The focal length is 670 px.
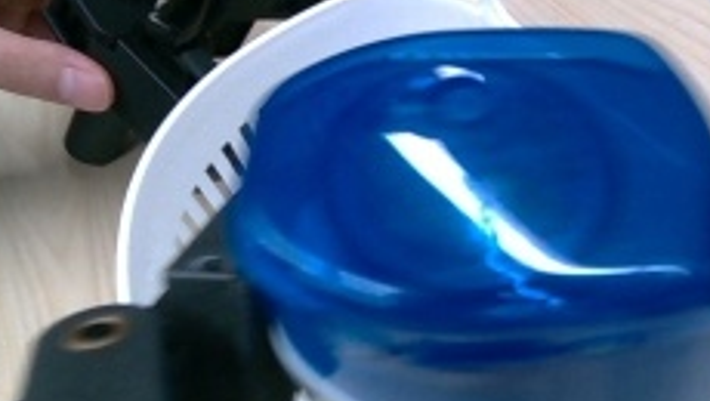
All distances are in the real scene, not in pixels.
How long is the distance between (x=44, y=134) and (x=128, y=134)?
6.4 cm

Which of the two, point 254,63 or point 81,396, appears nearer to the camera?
point 81,396

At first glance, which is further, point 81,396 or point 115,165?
point 115,165

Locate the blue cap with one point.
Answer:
(486, 192)

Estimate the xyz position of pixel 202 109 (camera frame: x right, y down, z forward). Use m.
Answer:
(-0.039, -0.024, 0.185)

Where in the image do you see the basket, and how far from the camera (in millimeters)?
(183, 165), 183 millimeters

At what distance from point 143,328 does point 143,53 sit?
0.188 meters

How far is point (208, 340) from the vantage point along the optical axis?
0.076 metres

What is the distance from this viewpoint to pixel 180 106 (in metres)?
0.181

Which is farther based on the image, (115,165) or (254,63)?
(115,165)

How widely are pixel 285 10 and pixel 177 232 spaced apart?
14.6 centimetres

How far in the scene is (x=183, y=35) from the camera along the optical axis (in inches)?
9.78

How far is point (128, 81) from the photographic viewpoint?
0.243 metres

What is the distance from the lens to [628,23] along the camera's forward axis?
305mm

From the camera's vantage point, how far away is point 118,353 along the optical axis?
0.066 metres

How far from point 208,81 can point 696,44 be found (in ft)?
0.728

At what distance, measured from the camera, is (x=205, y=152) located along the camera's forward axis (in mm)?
188

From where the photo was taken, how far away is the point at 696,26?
291mm

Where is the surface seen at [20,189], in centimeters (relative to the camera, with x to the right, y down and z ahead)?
(-15.4, -0.6, 34.2)
